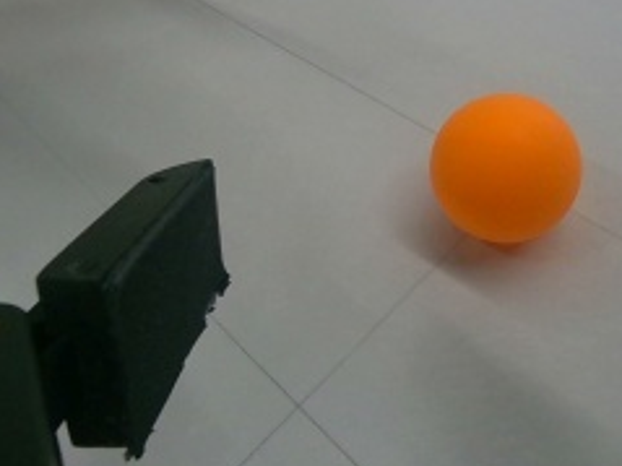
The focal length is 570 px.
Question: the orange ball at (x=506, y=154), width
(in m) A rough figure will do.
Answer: 0.04 metres

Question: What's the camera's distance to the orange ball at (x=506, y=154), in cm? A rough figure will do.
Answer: 14 centimetres

